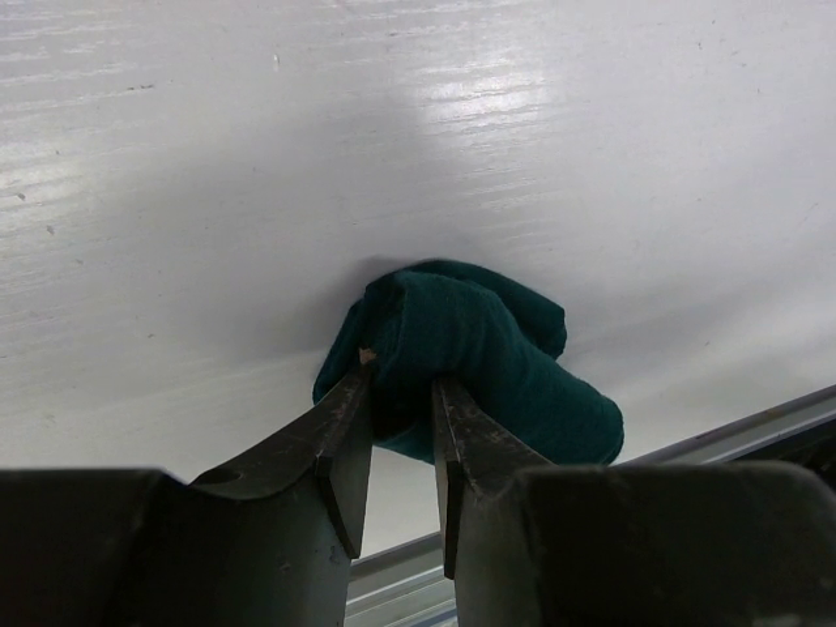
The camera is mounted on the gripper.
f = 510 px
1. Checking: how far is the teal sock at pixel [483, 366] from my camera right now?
Close to 14 cm.
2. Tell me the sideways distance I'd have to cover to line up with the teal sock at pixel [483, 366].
It comes to 2 cm right.
